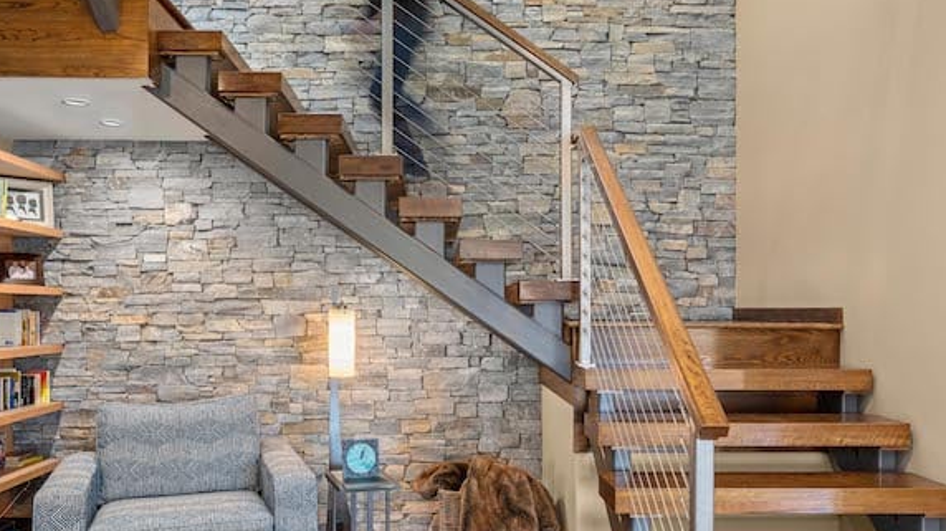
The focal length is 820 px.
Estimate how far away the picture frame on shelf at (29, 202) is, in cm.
431.2
